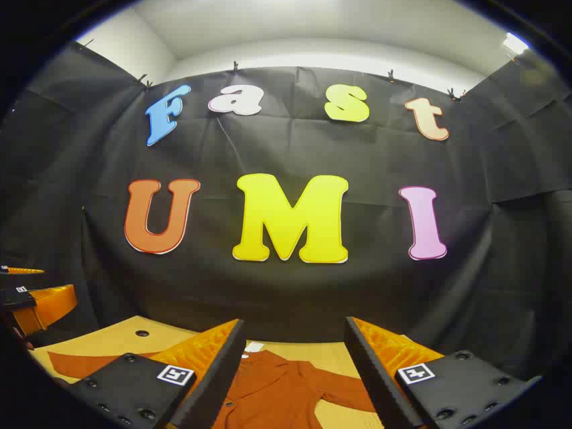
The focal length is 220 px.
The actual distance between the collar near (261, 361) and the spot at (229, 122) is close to 925 mm.
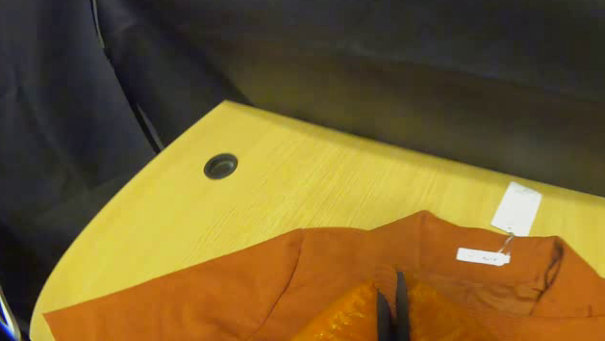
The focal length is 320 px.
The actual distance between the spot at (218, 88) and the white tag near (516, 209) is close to 481 mm.
